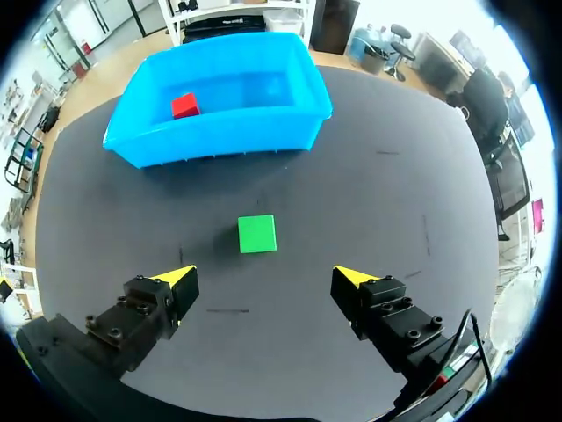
### Is the green cube at pixel (256, 229) more than 55 millimeters wide?
no

### Suppose the green cube at pixel (256, 229) doesn't move. Would the blue box at pixel (256, 83) have to travel farther from the camera or closer to the camera to reach it?
closer

### In the wrist camera image, which vertical direction is the red cube at pixel (184, 105) from the green cube at pixel (256, 229)? Reply with down or up.
up

### What camera-frame translation would place the blue box at pixel (256, 83) exactly where the red cube at pixel (184, 105) is (left/right, up/down, forward/back)? Use mm. A rough figure will do. Positive means right and up and forward.
(-81, -58, -47)

